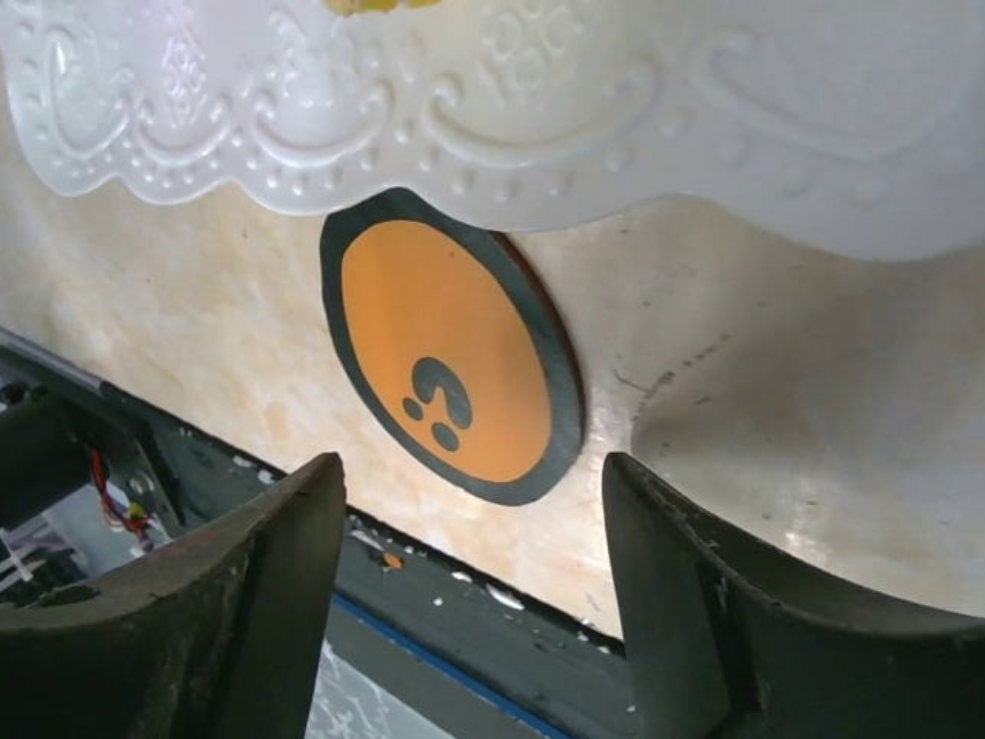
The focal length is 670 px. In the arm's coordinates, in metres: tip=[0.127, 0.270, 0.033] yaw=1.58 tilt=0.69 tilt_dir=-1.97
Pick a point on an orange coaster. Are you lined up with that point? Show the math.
Orange coaster: at (454, 362)
Going straight down, the gripper lands at: (531, 414)
Offset right in the picture ≈ -0.024 m
Offset up in the picture ≈ 0.005 m
Picture right, in the arm's axes = (cos(yaw), sin(yaw)) = (cos(1.58), sin(1.58)) = (-0.009, 1.000)
Picture up, in the arm's axes = (-sin(yaw), cos(yaw)) = (-1.000, -0.009)
Move = offset right * picture right + offset up * picture up = -0.024 * (-0.009, 1.000) + 0.005 * (-1.000, -0.009) = (-0.005, -0.024) m
Target = tip + move = (0.127, 0.270) + (-0.005, -0.024) = (0.122, 0.246) m
Length of the move = sqrt((-0.005)^2 + (-0.024)^2) = 0.025 m
Lined up (within 0.02 m)? 0.025 >= 0.02, so no
